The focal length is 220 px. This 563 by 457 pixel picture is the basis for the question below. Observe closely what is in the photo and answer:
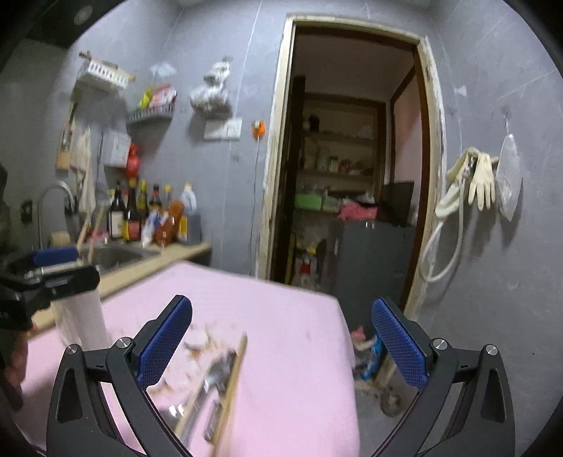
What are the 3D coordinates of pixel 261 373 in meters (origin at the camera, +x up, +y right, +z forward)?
(-0.192, -0.024, 0.256)

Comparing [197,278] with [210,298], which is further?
[197,278]

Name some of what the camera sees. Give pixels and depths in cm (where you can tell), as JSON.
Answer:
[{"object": "white cylinder", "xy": [83, 323]}, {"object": "chopstick", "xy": [234, 373], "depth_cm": 24.4}]

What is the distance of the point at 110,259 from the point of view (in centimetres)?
70.3

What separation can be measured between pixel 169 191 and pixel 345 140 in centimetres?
172.1

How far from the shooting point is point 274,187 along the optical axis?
0.853 metres

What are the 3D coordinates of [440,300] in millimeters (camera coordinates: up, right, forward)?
(-290, 718, 736)

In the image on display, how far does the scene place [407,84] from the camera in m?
1.165

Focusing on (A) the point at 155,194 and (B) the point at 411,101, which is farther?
(B) the point at 411,101

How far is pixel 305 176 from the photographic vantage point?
205.0cm

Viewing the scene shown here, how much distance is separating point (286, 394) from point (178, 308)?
218 mm

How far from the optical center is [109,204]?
2.581ft

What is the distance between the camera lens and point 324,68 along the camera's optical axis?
1604 millimetres

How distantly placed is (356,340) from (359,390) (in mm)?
341

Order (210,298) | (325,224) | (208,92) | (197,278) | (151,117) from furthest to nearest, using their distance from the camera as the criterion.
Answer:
(325,224)
(151,117)
(208,92)
(197,278)
(210,298)

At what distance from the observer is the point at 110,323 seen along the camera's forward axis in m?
0.276

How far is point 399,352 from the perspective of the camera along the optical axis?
0.236 ft

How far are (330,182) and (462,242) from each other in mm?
1509
